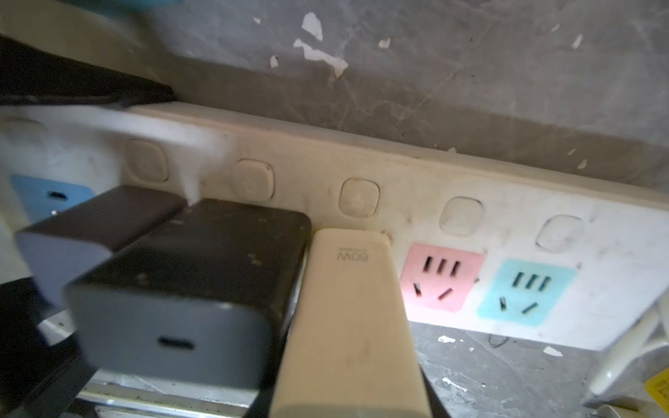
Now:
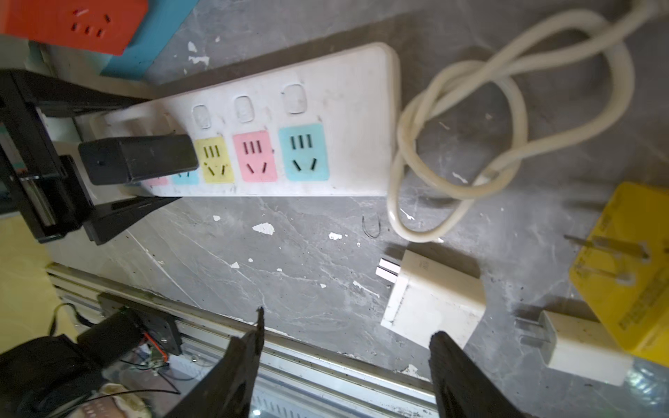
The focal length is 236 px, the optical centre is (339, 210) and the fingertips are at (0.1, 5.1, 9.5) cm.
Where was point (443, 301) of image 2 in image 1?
out of view
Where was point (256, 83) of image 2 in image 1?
[515, 194]
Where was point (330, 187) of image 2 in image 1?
[534, 333]
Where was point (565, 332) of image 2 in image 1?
out of view
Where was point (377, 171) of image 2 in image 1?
[607, 330]
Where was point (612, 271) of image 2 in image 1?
out of view
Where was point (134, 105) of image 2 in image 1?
[154, 109]
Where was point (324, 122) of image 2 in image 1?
[582, 271]
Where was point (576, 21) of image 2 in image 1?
out of view
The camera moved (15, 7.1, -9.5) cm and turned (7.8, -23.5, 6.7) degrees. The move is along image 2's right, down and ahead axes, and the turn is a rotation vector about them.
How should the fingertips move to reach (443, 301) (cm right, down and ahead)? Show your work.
In image 1: out of view, so can't triangulate
Estimated depth ≈ 15.2 cm
Right of the camera ≈ 6.7 cm
Down from the camera ≈ 5.5 cm
Offset = (right, down, depth) - fingertips = (6.7, 5.5, 15.2) - (0.1, 5.1, 9.5) = (6.6, 0.4, 5.7) cm
Between the fingers? no
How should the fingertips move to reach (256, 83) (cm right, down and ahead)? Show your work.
In image 1: (515, 194)
Lens distortion: small
With the camera's turn undone = (515, 194) rotated by (-7.8, 23.5, -6.7) degrees = (743, 186)
Disparity in x = 743 - 256 = 487 px
Pixels from centre = 743 - 339 = 404 px
Depth = (focal length · move right - pixels from centre · move ahead) / disparity = (236 · 15 - 404 · (-9.5)) / 487 = (3540 - (-3838)) / 487 = 7378 / 487 = 15.1 cm
Right of the camera ≈ -5.4 cm
Down from the camera ≈ -7.6 cm
Offset = (right, down, depth) - fingertips = (-5.4, -7.6, 15.1) - (0.1, 5.1, 9.5) = (-5.5, -12.7, 5.6) cm
Between the fingers? no
